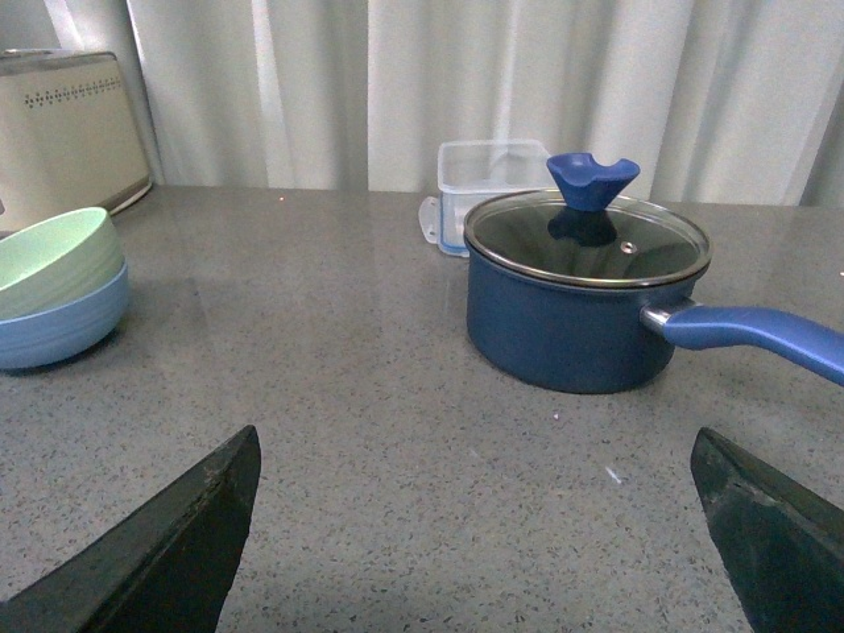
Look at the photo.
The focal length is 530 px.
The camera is 223 millimetres above the table.
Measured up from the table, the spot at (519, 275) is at 86 millimetres.
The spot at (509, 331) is 39 millimetres above the table.
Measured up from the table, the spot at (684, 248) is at 89 millimetres.
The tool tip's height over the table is 153 millimetres.
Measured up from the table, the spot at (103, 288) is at 54 millimetres.
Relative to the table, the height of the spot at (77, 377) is 0 millimetres.
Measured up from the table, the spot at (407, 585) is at 0 millimetres.
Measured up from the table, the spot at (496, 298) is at 60 millimetres.
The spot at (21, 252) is 55 millimetres above the table.
